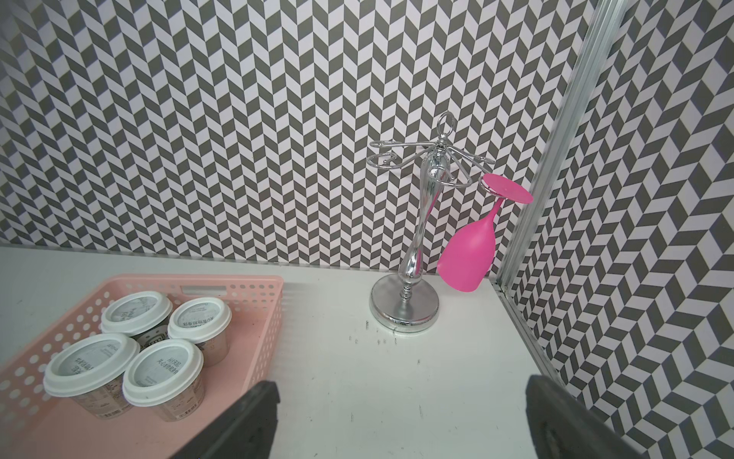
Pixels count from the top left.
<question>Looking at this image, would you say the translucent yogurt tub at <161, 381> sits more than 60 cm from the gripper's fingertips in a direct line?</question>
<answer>No</answer>
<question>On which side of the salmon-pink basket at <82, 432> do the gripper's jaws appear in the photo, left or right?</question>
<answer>Right</answer>
